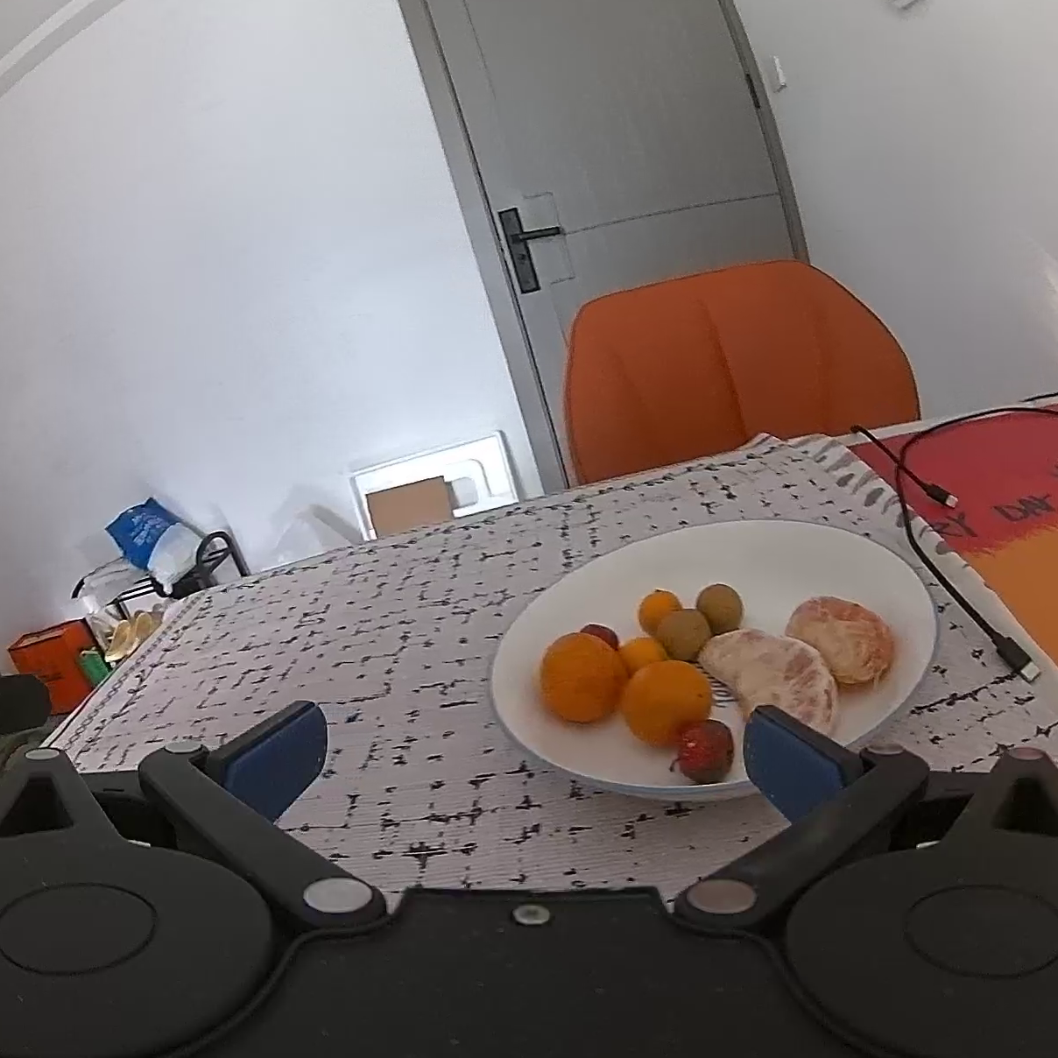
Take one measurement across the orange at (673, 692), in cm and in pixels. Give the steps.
Real size ≈ 3.8 cm
Edge pixels: (629, 728), (701, 671)
Size in pixels = √((701 − 629)² + (728 − 671)²) = 92 px
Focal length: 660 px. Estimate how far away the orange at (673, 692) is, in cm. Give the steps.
Distance from the camera = focal length × real size ÷ size in pixels = 660 × 3.8 ÷ 92 = 27.3 cm
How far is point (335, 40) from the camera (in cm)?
135.8
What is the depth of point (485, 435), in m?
1.835
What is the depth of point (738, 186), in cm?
152.1
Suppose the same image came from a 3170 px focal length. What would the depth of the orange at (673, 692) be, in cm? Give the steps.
Distance from the camera = focal length × real size ÷ size in pixels = 3170 × 3.8 ÷ 92 = 130.9 cm
